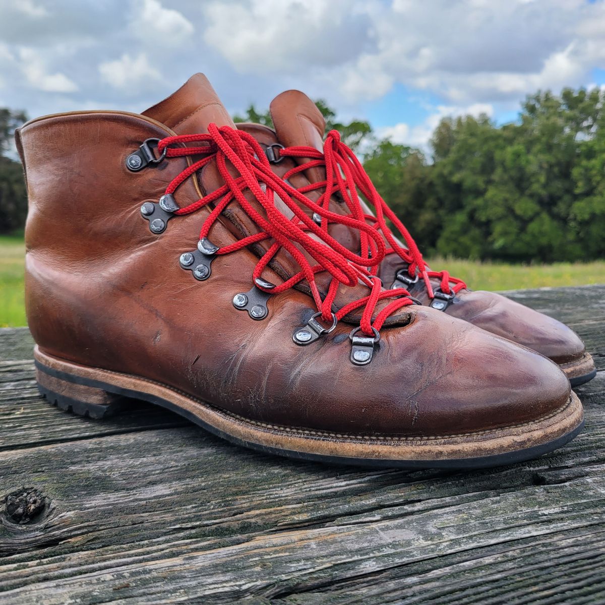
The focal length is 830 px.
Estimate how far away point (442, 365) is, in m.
0.429
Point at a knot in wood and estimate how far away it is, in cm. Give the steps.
Location: (24, 505)
Edges: (6, 514), (45, 496)
Size in pixels = √((45 - 6)² + (514 - 496)²) = 43 px
Real size ≈ 2.1 cm
Distance from the camera = focal length · real size / size in pixels = 830 · 2.1 / 43 = 40.5 cm
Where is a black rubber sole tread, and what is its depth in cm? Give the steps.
Location: (289, 454)
Edges: (43, 394), (572, 436)
Size in pixels = √((572 - 43)² + (436 - 394)²) = 531 px
Real size ≈ 27.3 cm
Distance from the camera = focal length · real size / size in pixels = 830 · 27.3 / 531 = 42.7 cm
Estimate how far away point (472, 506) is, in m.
0.392
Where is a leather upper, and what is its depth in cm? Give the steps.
Location: (203, 328)
Edges: (30, 209), (547, 413)
Size in pixels = √((547 - 30)² + (413 - 209)²) = 556 px
Real size ≈ 31.7 cm
Distance from the camera = focal length · real size / size in pixels = 830 · 31.7 / 556 = 47.3 cm
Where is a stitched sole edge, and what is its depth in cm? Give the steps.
Location: (318, 443)
Edges: (39, 384), (568, 439)
Size in pixels = √((568 - 39)² + (439 - 384)²) = 532 px
Real size ≈ 27.4 cm
Distance from the camera = focal length · real size / size in pixels = 830 · 27.4 / 532 = 42.7 cm
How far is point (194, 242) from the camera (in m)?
0.482
